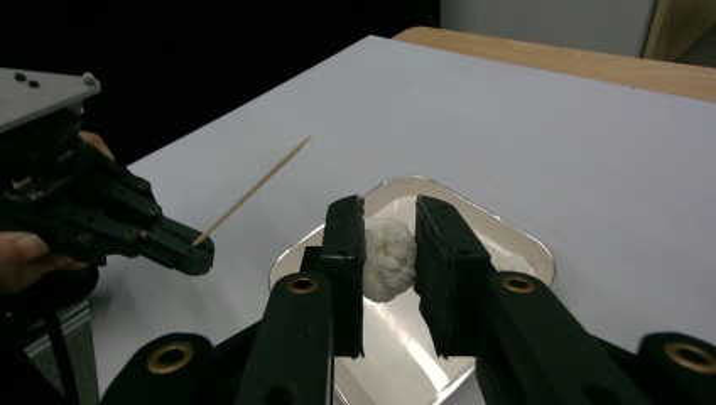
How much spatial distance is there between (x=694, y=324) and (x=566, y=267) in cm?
6.3

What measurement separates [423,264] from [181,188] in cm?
39.7

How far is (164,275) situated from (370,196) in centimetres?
19.3

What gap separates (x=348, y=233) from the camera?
83mm

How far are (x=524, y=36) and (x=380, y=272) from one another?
1483mm

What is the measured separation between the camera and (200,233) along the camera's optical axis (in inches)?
9.33

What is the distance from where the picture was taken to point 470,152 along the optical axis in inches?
13.13

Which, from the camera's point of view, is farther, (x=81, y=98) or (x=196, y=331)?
(x=196, y=331)

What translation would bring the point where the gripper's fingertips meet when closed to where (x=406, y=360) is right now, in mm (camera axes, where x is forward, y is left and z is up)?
(98, -19, -84)

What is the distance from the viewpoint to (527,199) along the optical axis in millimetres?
276

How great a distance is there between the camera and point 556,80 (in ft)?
1.252

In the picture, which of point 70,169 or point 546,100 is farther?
point 546,100

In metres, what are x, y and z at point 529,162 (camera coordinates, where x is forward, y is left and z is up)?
(0.304, -0.143, 0.033)

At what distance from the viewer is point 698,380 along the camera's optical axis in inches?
1.93

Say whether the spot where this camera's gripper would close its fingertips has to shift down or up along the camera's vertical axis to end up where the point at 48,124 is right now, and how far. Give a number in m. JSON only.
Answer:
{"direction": "up", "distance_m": 0.049}

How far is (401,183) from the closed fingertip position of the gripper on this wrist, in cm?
19.6

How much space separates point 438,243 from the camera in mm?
80

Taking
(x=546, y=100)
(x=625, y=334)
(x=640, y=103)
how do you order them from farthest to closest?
(x=546, y=100) > (x=640, y=103) > (x=625, y=334)

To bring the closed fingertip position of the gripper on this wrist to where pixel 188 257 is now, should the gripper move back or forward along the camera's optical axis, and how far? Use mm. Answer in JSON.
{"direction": "forward", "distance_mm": 107}

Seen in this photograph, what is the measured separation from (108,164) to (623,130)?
389mm

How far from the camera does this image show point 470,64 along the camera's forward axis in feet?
1.498

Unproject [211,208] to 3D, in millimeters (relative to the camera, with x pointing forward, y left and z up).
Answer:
(375, 149, -6)

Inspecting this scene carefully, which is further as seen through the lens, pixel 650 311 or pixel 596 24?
pixel 596 24

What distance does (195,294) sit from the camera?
0.293 meters

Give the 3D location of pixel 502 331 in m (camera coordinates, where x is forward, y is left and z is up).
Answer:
(0.060, -0.024, -0.021)

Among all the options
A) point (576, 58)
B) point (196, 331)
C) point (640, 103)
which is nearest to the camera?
point (196, 331)

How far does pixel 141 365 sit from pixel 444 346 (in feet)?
0.184
